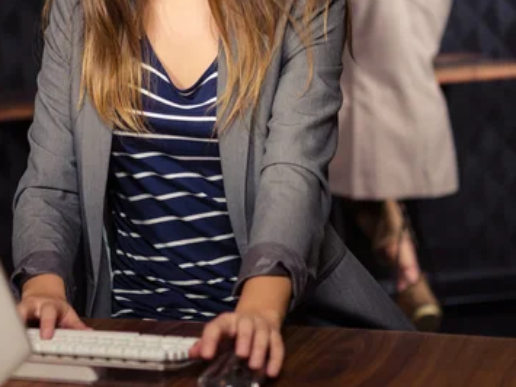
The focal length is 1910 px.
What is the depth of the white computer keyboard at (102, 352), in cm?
246.7
